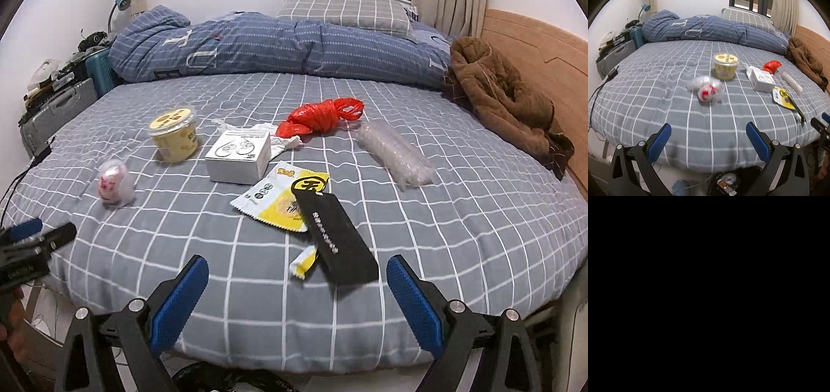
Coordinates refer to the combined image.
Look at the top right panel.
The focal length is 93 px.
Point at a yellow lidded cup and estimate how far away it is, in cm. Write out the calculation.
Position in the image: (726, 66)
Edge pixels: (714, 67), (737, 67)
Apparent span = 737 − 714 = 23 px
True span ≈ 6.9 cm
Distance from the camera = focal length × true span ÷ apparent span = 93 × 6.9 ÷ 23 = 27.9 cm
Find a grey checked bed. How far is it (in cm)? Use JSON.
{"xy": [648, 96], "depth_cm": 22.3}
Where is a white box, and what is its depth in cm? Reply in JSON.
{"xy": [762, 79], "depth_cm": 24.6}
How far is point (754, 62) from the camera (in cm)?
43.3
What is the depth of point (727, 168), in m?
0.15
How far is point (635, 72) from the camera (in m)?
0.31
